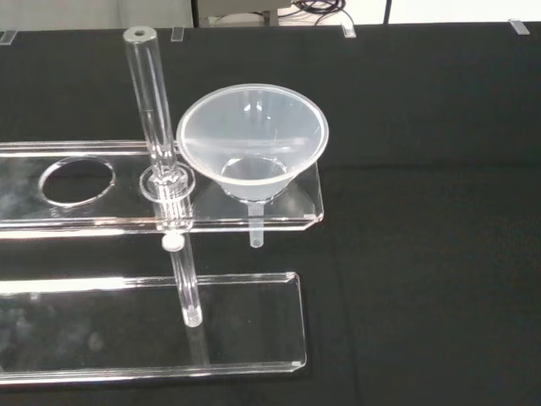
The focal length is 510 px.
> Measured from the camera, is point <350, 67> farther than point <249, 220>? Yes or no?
yes
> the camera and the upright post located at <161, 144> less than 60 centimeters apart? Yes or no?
yes
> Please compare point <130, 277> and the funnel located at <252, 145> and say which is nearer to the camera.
The nearer one is the funnel located at <252, 145>.
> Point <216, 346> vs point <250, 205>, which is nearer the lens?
That would be point <250, 205>.
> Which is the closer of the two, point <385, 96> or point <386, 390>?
Point <386, 390> is closest.
